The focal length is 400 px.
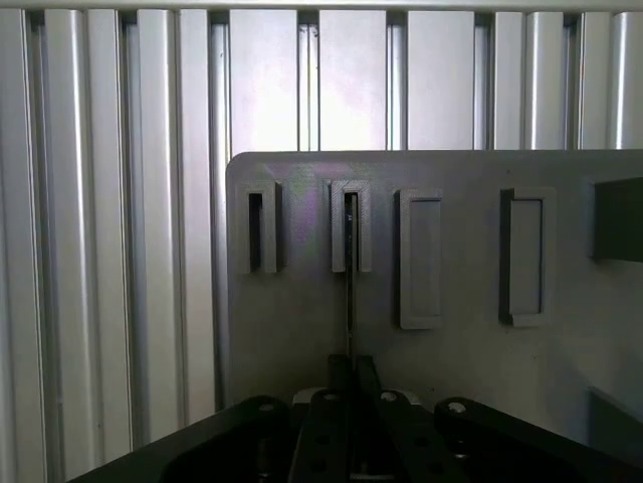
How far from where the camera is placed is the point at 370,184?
171 mm

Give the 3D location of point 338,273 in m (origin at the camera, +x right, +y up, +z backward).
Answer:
(0.007, -0.012, -0.172)

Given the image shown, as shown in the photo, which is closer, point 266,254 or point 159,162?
point 266,254

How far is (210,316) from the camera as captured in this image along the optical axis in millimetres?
179

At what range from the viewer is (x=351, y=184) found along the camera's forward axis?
0.501 ft

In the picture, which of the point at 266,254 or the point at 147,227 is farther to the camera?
the point at 147,227

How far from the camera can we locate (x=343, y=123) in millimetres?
177

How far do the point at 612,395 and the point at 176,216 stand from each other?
8.40 inches

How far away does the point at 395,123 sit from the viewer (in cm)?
17.9

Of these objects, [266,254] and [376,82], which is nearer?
[266,254]

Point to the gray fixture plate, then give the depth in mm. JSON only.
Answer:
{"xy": [472, 363], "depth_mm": 175}

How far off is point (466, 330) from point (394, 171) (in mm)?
77

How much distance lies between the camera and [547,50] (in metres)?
0.18

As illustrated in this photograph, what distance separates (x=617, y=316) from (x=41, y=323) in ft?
0.85

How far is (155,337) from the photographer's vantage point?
0.18 metres

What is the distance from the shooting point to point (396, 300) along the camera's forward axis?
6.80 inches

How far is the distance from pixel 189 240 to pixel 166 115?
5.7 centimetres

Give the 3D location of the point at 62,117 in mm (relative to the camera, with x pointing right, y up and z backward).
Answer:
(-115, 57, -174)
